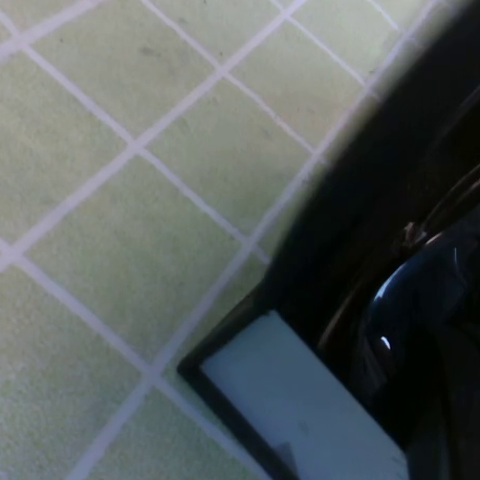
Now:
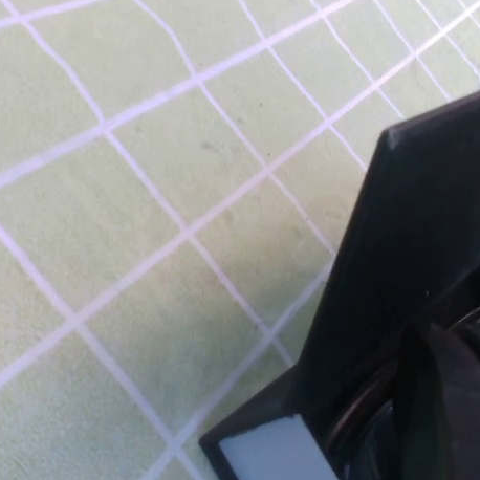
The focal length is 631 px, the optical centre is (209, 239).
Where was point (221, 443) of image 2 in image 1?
[203, 366]
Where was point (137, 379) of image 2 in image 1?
[97, 308]
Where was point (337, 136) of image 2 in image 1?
[299, 27]
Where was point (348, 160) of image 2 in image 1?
[314, 51]
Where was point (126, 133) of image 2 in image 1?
[47, 46]
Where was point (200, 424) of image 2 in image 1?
[179, 348]
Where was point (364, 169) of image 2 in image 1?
[334, 58]
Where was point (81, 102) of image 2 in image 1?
out of view
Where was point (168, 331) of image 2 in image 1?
[127, 253]
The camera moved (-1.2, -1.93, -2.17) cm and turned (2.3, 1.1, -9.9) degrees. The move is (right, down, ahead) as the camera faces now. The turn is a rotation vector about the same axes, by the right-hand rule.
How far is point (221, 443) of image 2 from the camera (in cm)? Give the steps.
Same point in image 1: (203, 366)
Lens distortion: small
Corrected for the turn = (203, 366) rotated by (-2.3, -1.1, 9.9) degrees = (167, 389)
Parallax in x = 167 - 221 = -54 px
Pixels from centre = 167 - 209 = -42 px
Depth = (focal length * move right - pixels from centre * move ahead) / parallax = (631 * (-1.2) - (-42) * (-2.17)) / (-54) = (-757.2 - 91.14) / (-54) = -848.34 / (-54) = 15.7 cm
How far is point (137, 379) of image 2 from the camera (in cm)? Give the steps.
Same point in image 1: (97, 308)
Lens distortion: small
Corrected for the turn = (97, 308) rotated by (-2.3, -1.1, 9.9) degrees = (71, 312)
Parallax in y = 312 - 379 = -67 px
Pixels from centre = 312 - 239 = 73 px
Depth = (focal length * move down - pixels from centre * move ahead) / parallax = (631 * (-1.93) - 73 * (-2.17)) / (-67) = (-1217.83 - (-158.41)) / (-67) = -1059.42 / (-67) = 15.8 cm
